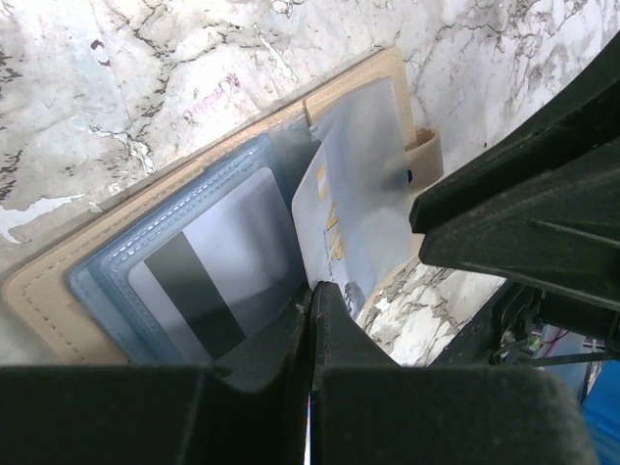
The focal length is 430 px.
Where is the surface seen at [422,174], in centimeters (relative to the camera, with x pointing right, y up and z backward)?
(5.3, 2.7, -19.5)

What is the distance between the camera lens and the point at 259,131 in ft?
0.46

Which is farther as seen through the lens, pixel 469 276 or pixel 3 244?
pixel 469 276

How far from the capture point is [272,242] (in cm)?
14.1

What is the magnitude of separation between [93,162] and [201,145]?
0.03 m

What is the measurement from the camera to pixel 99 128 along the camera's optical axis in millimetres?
109

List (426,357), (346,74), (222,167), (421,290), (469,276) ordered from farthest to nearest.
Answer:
(469,276)
(426,357)
(421,290)
(346,74)
(222,167)

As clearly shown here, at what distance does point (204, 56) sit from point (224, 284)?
0.218 ft

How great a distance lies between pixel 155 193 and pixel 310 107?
0.06 metres

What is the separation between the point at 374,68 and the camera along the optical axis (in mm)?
170

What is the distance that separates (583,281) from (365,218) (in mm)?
84

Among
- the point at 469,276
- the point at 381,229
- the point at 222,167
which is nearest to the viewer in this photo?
the point at 222,167

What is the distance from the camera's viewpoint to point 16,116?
97 millimetres

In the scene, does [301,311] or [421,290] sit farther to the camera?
[421,290]

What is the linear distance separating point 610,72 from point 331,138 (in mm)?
94

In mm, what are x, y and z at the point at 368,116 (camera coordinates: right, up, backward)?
(24, 46, -169)

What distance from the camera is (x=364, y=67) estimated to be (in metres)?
0.17

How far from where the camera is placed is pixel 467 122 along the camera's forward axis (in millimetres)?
242

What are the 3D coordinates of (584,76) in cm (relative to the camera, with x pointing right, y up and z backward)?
(9.4, 5.3, -13.9)

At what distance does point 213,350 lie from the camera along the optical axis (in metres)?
0.13

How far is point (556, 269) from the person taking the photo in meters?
0.14

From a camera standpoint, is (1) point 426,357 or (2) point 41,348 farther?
(1) point 426,357

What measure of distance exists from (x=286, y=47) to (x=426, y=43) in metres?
0.09
